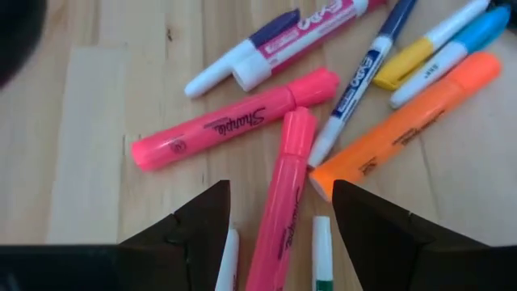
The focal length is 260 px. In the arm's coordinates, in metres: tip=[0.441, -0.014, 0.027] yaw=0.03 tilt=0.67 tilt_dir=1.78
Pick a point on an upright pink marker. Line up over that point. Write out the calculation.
Upright pink marker: at (282, 201)
Spot straight below the gripper: (287, 200)
Error right in the picture ~ -0.003 m
Error up in the picture ~ -0.001 m
Picture right, in the arm's axes = (cos(yaw), sin(yaw)) = (cos(0.03), sin(0.03)) = (1.000, 0.030)
Picture up, in the arm's axes = (-sin(yaw), cos(yaw)) = (-0.030, 1.000)
Move = error right * picture right + error up * picture up = -0.003 * (1.000, 0.030) + (-0.001) * (-0.030, 1.000) = (-0.003, -0.001) m
Goal = tip + move = (0.441, -0.014) + (-0.003, -0.001) = (0.438, -0.015) m
Distance to move = sqrt((-0.003)**2 + (-0.001)**2) = 0.003 m
Lined up before moving (within 0.02 m)? 0.003 < 0.02, so yes
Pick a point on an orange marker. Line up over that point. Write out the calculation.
Orange marker: at (405, 121)
Spot straight below the gripper: (287, 200)
Error right in the picture ~ 0.062 m
Error up in the picture ~ 0.038 m
Picture right, in the arm's axes = (cos(yaw), sin(yaw)) = (cos(0.03), sin(0.03)) = (1.000, 0.030)
Picture up, in the arm's axes = (-sin(yaw), cos(yaw)) = (-0.030, 1.000)
Move = error right * picture right + error up * picture up = 0.062 * (1.000, 0.030) + 0.038 * (-0.030, 1.000) = (0.061, 0.040) m
Goal = tip + move = (0.441, -0.014) + (0.061, 0.040) = (0.502, 0.026) m
Distance to move = sqrt(0.061**2 + 0.040**2) = 0.073 m
Lined up before moving (within 0.02 m)? 0.073 >= 0.02, so no
